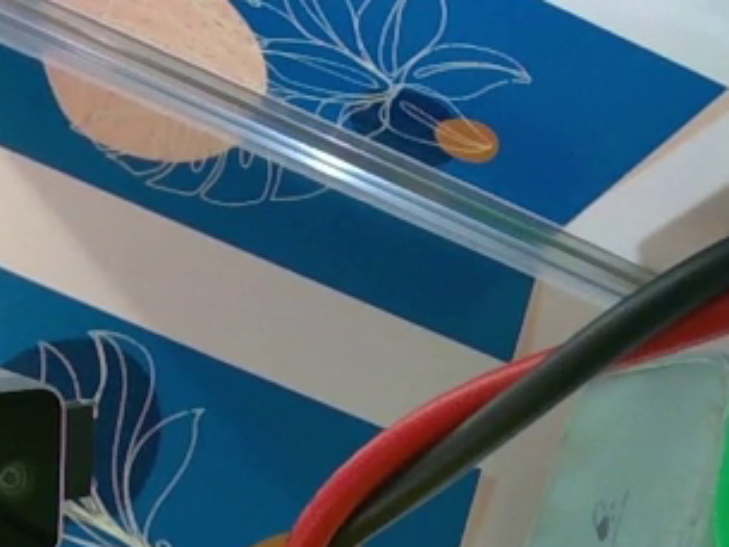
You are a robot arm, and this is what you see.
Order the point at 653,481 and the point at 123,139 by distance to the camera: which is closest? -> point at 653,481
From where the camera stands, is the point at 419,151 or the point at 443,8 closer? -> point at 443,8
Which of these two is further from the camera: the point at 680,543, the point at 130,536? -> point at 130,536
The point at 443,8 is how far from the point at 419,151? Measure in centimetres. Just the number. -> 19.0
distance camera the point at 682,209
Measure in centimetres. Just the number. -> 86.4
